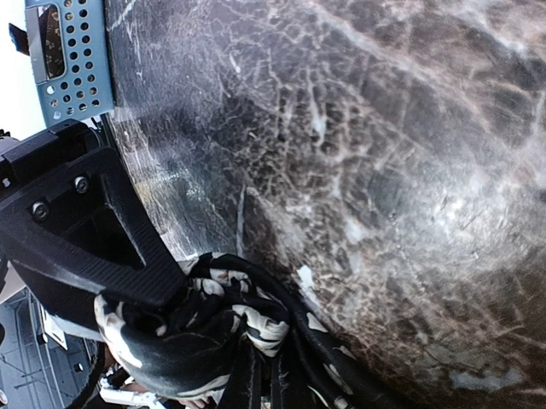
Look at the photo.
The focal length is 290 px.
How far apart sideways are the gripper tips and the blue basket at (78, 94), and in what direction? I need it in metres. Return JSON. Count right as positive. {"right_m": -0.205}
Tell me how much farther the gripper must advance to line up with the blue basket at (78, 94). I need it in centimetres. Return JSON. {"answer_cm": 22.3}
